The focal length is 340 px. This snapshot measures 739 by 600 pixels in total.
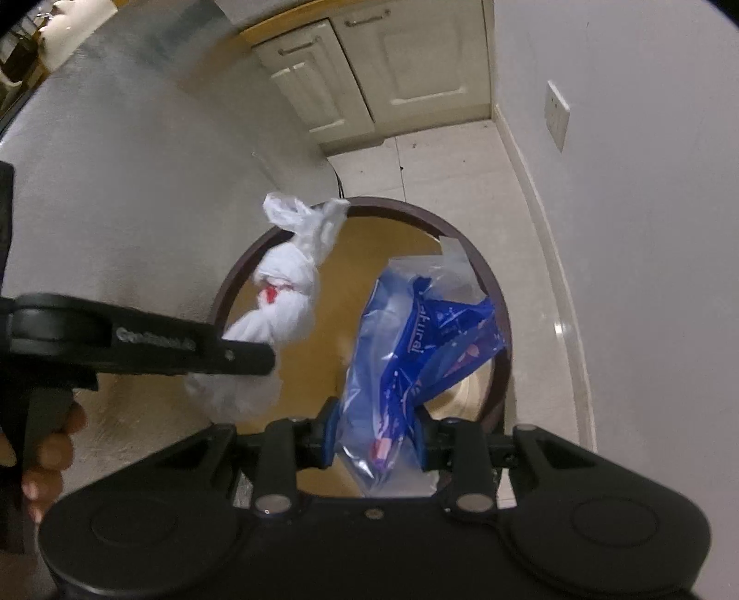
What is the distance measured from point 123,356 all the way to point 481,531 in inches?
4.76

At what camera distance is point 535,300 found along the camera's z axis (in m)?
0.720

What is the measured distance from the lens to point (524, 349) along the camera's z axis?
2.295ft

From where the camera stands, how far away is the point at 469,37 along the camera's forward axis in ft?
1.968

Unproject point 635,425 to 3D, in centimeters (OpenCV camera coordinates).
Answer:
(37.3, 15.2, 37.7)

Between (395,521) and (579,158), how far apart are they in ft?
1.874

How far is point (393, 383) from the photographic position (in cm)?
12.7

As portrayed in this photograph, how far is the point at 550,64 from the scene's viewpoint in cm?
39.4

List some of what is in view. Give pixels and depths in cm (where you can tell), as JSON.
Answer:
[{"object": "white bag", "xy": [287, 300]}, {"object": "white wall", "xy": [647, 231], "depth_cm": 29.8}, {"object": "socket", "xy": [557, 113], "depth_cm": 44.8}]

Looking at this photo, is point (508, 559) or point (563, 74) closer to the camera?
point (508, 559)

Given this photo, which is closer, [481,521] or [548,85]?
[481,521]

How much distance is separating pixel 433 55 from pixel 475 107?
0.759ft

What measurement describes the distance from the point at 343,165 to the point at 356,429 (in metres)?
0.988

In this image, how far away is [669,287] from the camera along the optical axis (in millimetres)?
273

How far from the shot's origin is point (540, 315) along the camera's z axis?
2.325 ft

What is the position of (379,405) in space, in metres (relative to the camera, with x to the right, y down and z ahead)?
(0.000, 0.032, 0.126)

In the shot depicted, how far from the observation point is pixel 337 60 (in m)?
0.654

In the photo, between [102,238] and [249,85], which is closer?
[102,238]
